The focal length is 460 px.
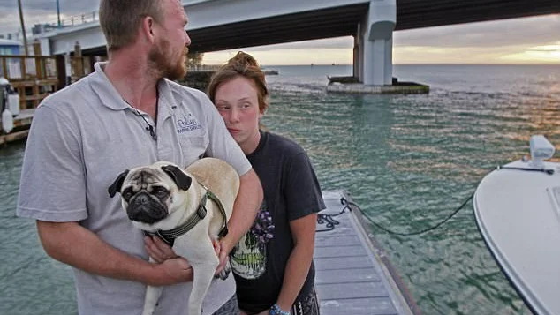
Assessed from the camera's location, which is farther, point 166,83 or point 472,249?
point 472,249

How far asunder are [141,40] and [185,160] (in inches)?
20.2

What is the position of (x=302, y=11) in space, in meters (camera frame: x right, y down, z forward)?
(1.58, -10.23, 32.03)

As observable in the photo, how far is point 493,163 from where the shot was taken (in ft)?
41.9

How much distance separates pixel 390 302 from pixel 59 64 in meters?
23.7

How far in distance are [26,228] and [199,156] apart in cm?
729

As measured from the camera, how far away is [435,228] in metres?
7.77

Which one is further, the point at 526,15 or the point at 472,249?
the point at 526,15

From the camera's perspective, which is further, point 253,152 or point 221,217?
point 253,152

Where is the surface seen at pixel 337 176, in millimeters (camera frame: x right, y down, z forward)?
(1446, 486, 11398)

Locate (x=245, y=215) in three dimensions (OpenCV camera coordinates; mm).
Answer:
(-152, 260, 2035)

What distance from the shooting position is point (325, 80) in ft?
262

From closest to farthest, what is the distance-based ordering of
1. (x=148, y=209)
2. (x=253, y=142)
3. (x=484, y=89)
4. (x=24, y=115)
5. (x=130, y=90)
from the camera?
(x=148, y=209), (x=130, y=90), (x=253, y=142), (x=24, y=115), (x=484, y=89)

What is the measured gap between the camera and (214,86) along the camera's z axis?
2373 millimetres

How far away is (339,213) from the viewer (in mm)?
6621

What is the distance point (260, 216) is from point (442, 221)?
6.46 meters

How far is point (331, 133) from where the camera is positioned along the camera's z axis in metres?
18.0

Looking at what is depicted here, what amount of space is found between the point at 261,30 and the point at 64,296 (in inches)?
1492

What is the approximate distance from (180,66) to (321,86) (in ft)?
158

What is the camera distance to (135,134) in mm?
1725

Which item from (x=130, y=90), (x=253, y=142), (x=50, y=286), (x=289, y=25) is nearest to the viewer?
(x=130, y=90)

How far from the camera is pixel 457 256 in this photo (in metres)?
6.71

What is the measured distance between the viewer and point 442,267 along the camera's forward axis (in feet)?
20.9
